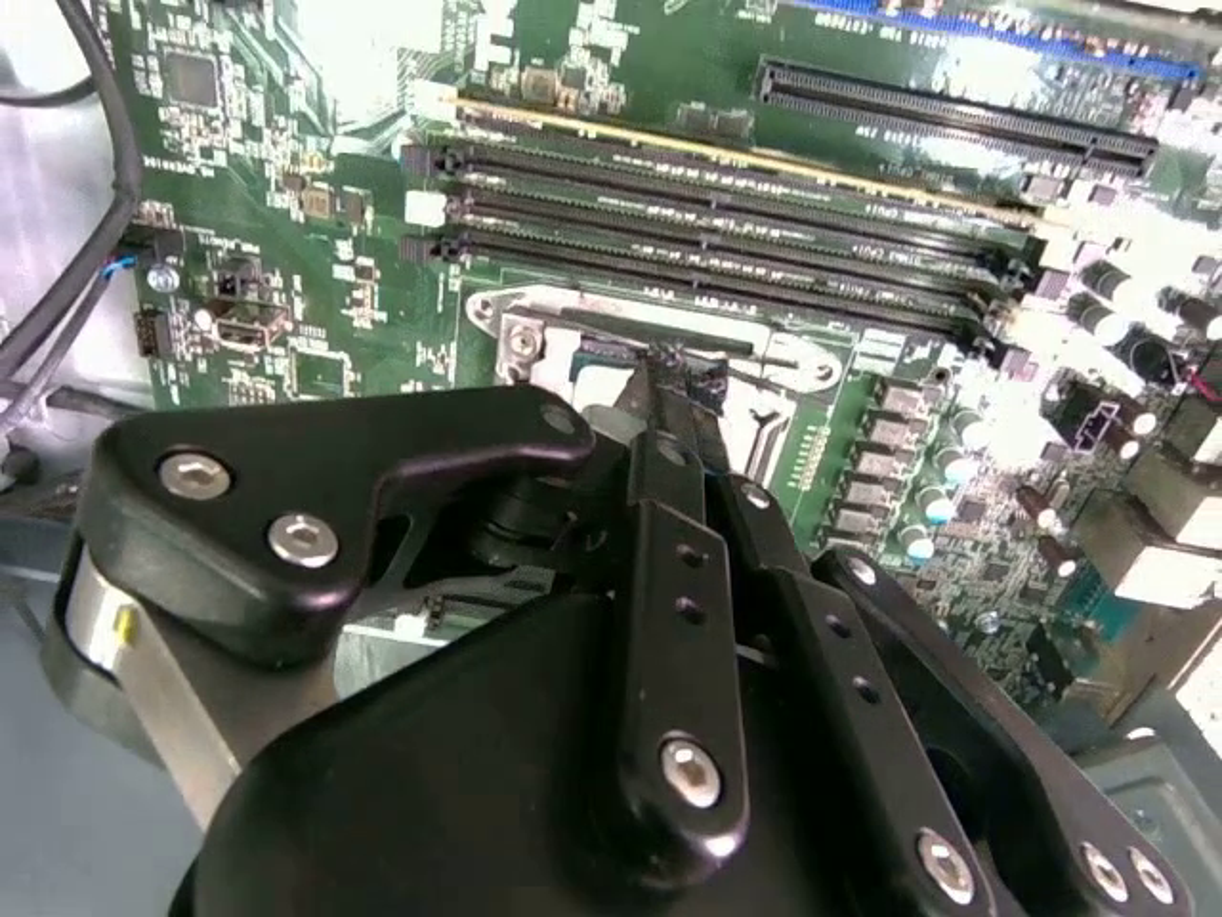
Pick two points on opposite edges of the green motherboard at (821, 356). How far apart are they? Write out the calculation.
Physical size ≈ 29.0 cm
Opposite edges: (147, 356), (1209, 356)
Apparent size = 1209 − 147 = 1062 px
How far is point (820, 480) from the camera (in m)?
0.226
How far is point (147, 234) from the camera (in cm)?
19.4
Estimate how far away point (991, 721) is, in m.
0.093
